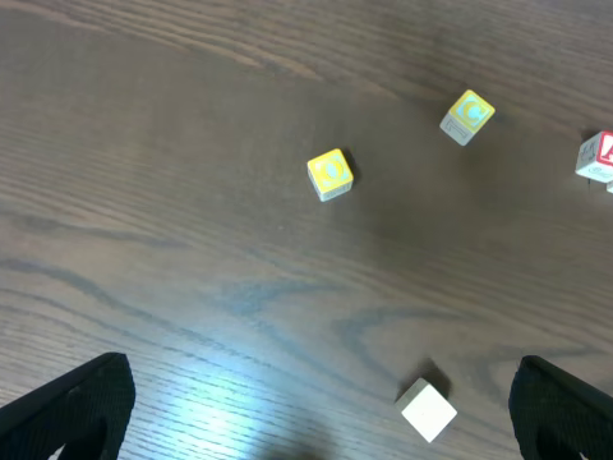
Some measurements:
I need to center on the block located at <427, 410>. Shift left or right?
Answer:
Right.
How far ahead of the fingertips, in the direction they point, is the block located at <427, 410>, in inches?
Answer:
5.7 in more.
